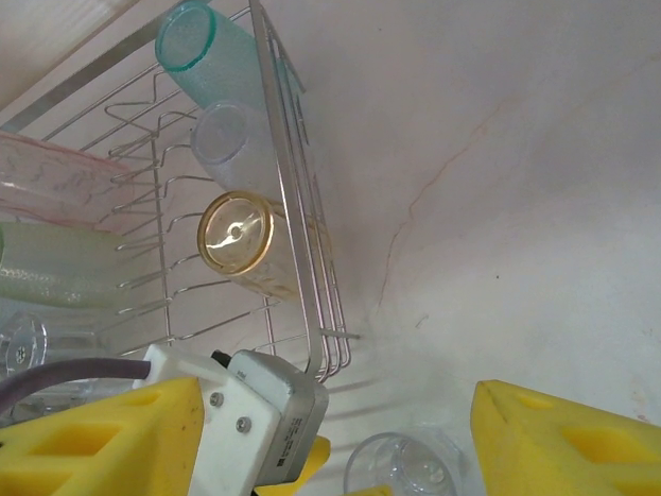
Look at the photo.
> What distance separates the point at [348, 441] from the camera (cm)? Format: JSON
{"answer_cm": 31.1}
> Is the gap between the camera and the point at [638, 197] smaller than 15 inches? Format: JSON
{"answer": true}
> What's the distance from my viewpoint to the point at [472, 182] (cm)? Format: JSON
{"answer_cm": 30.8}
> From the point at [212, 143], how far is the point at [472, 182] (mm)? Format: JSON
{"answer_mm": 189}
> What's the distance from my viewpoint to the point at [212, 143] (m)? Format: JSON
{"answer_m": 0.288}
